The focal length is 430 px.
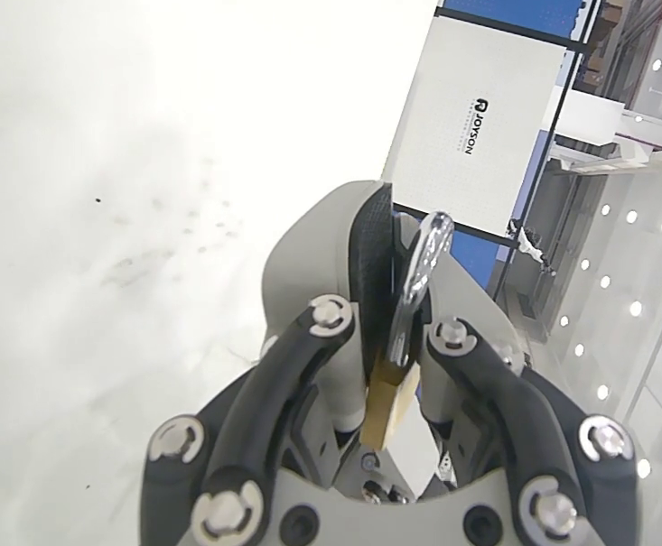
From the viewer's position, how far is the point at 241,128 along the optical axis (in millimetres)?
254

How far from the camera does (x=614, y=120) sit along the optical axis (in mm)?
5963

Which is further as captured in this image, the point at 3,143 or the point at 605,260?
the point at 605,260

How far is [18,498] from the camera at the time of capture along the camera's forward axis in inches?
8.72

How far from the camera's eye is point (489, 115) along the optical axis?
2.830m

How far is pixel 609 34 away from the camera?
6437 millimetres

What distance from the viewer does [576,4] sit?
7.931ft

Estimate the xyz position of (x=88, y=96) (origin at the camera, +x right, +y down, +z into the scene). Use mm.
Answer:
(-86, -63, 160)

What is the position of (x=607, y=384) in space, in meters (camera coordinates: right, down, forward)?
(4.509, 1.882, 6.617)

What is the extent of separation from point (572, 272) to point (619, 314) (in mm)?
1175

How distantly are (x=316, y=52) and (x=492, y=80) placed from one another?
295.1 centimetres

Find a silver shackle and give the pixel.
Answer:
(403, 335)

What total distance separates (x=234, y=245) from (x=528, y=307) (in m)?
8.567

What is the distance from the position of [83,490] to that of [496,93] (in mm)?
3125

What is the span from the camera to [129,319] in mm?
239

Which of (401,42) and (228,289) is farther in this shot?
(401,42)

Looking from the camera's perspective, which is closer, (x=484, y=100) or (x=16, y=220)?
(x=16, y=220)

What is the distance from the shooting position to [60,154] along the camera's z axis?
0.528 feet
